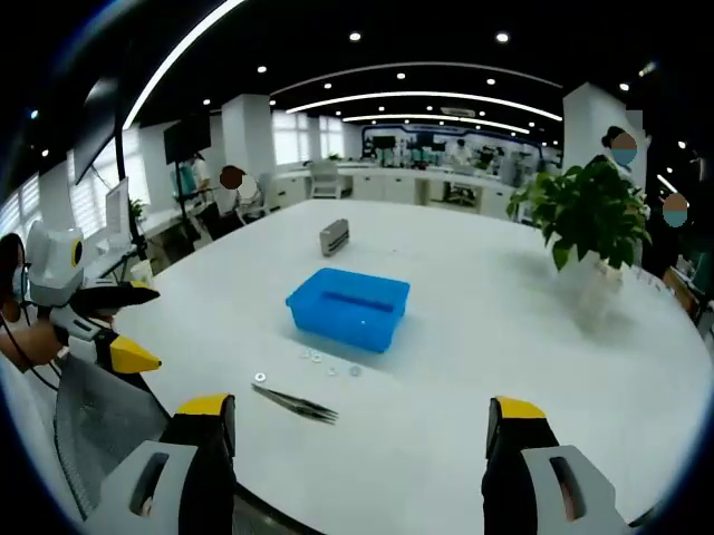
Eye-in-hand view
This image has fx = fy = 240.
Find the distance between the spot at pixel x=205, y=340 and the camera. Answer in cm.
Around 33.0 cm.
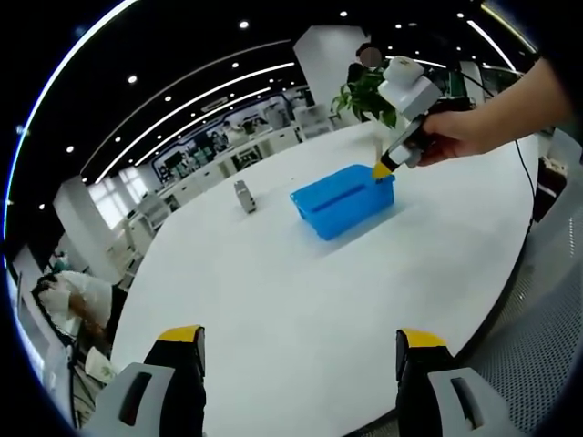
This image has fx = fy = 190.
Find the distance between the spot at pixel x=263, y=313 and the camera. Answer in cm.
Around 23.9 cm.
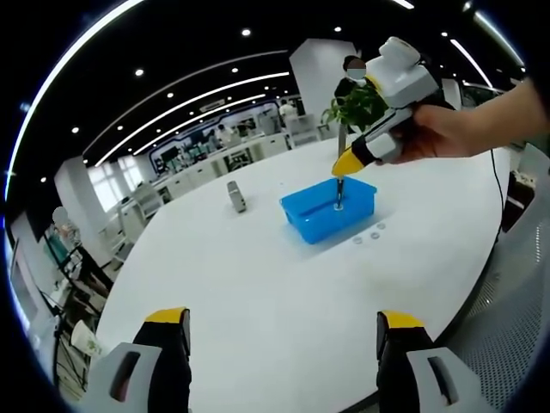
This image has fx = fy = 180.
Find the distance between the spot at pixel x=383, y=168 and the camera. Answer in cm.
Around 51.3 cm.
